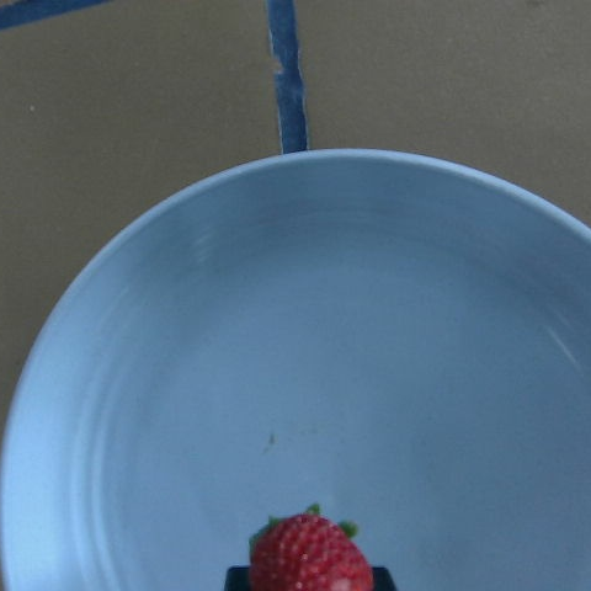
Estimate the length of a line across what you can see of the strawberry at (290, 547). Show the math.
Physical size ≈ 2.4 cm
Endpoints: (251, 547), (356, 547)
Apparent size = 356 - 251 = 105 px
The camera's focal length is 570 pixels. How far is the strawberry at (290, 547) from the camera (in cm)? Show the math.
Depth = focal length · physical size / apparent size = 570 · 2.4 / 105 = 13.0 cm
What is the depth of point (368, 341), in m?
0.172
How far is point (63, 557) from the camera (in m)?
0.177
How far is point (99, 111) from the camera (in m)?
0.208
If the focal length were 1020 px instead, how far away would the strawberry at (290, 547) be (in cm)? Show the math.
Depth = focal length · physical size / apparent size = 1020 · 2.4 / 105 = 23.3 cm
